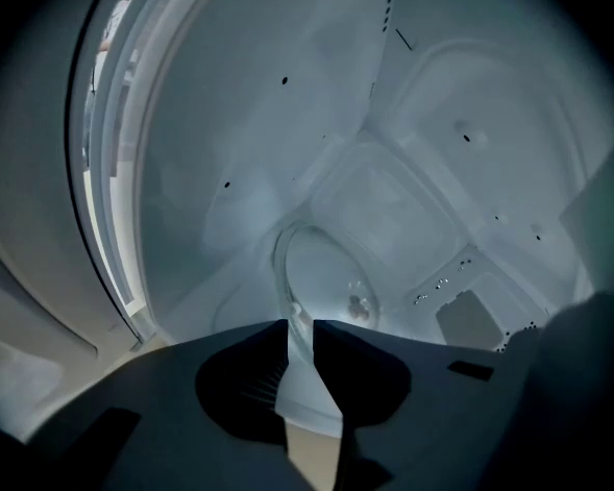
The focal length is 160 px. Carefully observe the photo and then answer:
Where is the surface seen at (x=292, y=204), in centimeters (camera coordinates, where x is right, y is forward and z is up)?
(-2.1, 22.0, 5.8)

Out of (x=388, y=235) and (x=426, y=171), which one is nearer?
(x=426, y=171)

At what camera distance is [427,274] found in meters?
0.26

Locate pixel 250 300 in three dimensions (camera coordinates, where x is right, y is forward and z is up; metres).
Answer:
(-0.042, 0.112, -0.042)

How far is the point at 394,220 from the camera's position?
24.5cm

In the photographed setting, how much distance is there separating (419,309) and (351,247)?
167mm

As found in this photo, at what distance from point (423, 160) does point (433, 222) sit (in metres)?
0.11

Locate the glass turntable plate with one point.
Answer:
(325, 275)

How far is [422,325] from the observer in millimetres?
209

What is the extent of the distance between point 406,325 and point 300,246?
221 millimetres

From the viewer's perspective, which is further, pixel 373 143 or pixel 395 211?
pixel 395 211

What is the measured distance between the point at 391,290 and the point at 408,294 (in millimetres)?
37

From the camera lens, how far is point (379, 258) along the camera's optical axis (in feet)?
0.90

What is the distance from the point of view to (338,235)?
270 mm

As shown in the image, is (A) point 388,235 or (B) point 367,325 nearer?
(B) point 367,325

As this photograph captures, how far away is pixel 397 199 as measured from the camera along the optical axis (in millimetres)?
231

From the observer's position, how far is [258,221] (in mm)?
139

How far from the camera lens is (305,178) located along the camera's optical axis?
8.22 inches
